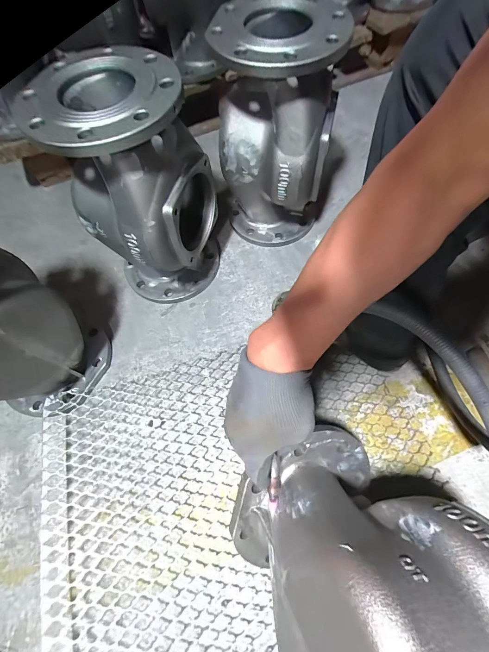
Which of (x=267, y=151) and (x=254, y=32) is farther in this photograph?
(x=267, y=151)

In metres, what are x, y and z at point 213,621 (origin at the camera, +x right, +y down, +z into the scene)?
(-0.045, 0.423, 0.442)

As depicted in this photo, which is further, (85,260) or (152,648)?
(85,260)

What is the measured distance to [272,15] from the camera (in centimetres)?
44.2

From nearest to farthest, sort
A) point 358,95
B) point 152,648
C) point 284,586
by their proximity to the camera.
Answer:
point 284,586 → point 152,648 → point 358,95

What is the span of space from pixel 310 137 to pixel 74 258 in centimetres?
58.8

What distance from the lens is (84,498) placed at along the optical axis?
482mm

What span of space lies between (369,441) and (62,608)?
0.510 m

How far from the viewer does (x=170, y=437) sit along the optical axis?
0.551 metres

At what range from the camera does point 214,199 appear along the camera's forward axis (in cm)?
58.1

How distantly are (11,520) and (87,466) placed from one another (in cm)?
15.9

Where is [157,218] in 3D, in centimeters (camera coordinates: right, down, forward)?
(-12.8, -15.7, 45.2)

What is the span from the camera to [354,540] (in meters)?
0.263

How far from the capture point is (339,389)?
580mm

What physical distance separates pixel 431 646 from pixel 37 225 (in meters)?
0.999

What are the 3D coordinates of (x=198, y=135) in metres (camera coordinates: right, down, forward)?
(-0.139, -0.578, 0.940)

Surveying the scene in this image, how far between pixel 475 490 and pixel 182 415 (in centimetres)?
50.3

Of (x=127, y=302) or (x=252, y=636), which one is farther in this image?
(x=127, y=302)

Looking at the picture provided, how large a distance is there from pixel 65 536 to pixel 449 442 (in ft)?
2.064

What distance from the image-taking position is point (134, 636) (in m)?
0.422

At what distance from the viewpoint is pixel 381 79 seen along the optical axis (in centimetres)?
98.0

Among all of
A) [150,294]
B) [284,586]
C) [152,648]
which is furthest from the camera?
[150,294]

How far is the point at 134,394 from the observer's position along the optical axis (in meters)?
0.584
